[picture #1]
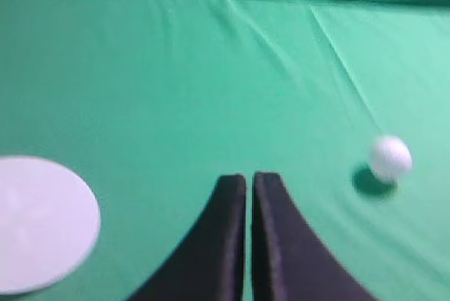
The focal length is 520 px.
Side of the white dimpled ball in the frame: right.
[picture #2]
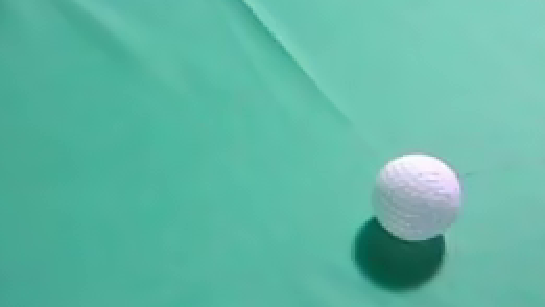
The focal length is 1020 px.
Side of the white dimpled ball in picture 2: right.
